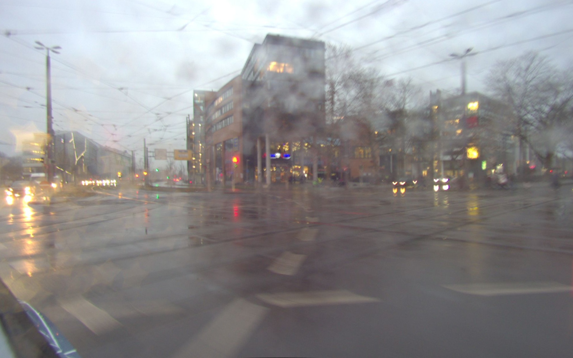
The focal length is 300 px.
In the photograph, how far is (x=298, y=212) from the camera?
1198 centimetres

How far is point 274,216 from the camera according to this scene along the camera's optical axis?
36.3 feet

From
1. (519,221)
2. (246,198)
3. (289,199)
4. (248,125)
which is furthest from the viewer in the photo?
(248,125)

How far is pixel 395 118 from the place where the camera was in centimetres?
5045

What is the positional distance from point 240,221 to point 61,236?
189 inches

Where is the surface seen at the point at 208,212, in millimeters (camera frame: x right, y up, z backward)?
(-3129, -1447, -12696)

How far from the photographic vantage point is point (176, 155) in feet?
202

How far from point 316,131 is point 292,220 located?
38.8 meters

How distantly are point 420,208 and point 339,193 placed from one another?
27.6 meters

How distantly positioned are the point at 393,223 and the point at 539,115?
172 feet

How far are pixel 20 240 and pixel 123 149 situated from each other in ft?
138

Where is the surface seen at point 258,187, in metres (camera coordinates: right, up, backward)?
(-3.43, -1.37, -43.30)

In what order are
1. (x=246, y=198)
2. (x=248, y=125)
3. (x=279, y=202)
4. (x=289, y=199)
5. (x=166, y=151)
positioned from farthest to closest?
(x=248, y=125)
(x=166, y=151)
(x=246, y=198)
(x=289, y=199)
(x=279, y=202)

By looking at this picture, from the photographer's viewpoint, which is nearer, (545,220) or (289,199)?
(545,220)

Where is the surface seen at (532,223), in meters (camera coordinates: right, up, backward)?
(7.36, -1.28, -8.74)

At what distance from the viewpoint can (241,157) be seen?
212 ft

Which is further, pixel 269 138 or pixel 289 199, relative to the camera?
pixel 269 138

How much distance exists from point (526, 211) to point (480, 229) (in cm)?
500

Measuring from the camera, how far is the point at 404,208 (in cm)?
1268

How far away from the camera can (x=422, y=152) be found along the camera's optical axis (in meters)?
67.0

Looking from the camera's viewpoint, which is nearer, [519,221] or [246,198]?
[519,221]

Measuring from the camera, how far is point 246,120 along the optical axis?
67267 millimetres

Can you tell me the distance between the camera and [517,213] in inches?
417
